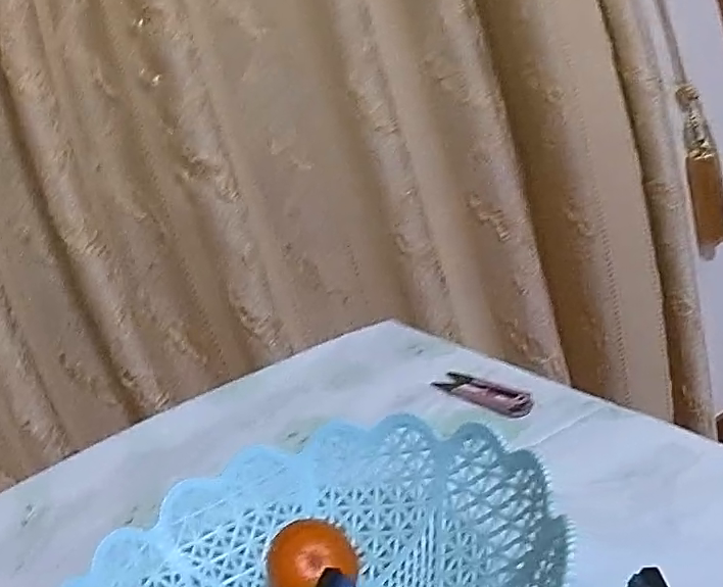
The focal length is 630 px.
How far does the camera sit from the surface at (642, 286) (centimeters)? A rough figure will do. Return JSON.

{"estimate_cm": 89}

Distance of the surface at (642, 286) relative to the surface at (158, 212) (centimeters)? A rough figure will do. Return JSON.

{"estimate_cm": 70}

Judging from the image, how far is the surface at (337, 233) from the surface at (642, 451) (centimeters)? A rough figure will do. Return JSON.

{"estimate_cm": 63}

